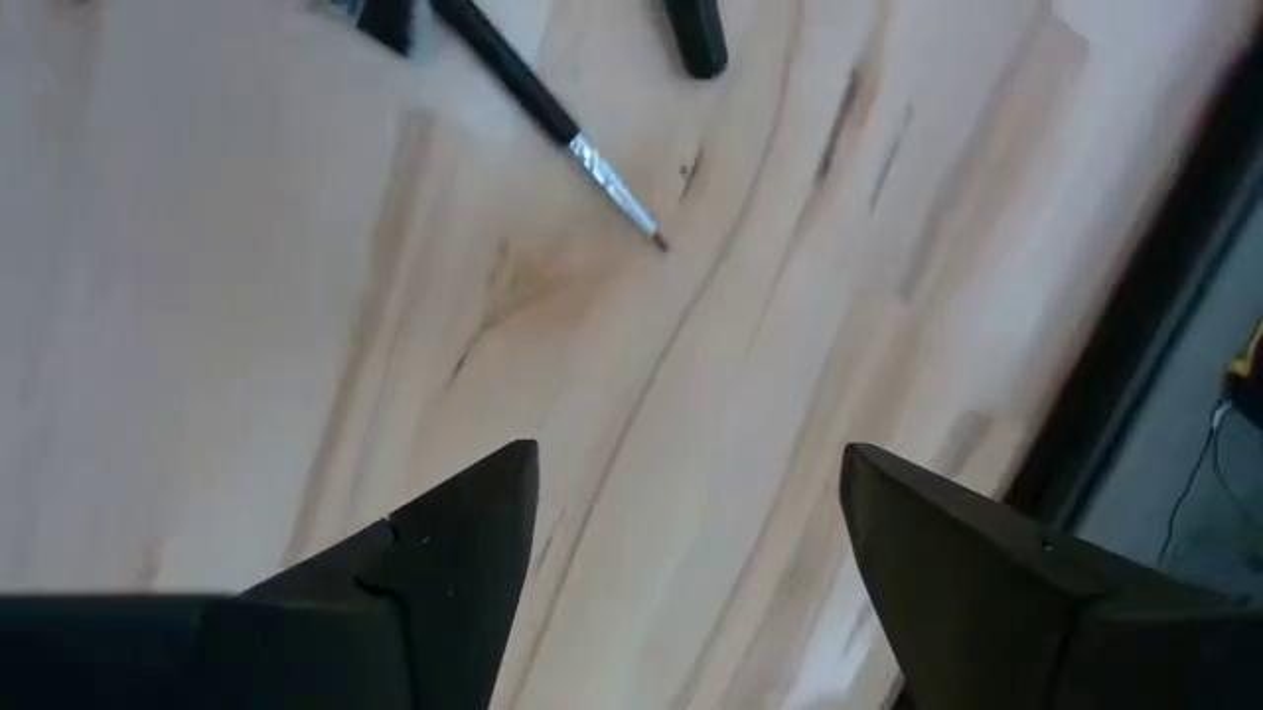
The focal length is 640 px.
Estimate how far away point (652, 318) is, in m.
0.166
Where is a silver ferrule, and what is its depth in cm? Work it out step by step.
Location: (598, 168)
Edge pixels: (572, 139), (655, 234)
Size in the image = √((655 - 572)² + (234 - 139)²) = 126 px
Physical size ≈ 3.0 cm
Depth = focal length · physical size / size in the image = 640 · 3.0 / 126 = 15.2 cm
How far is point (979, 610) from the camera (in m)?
0.071
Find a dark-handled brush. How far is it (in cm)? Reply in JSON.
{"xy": [391, 32], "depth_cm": 12.2}
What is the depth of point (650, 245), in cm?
15.9
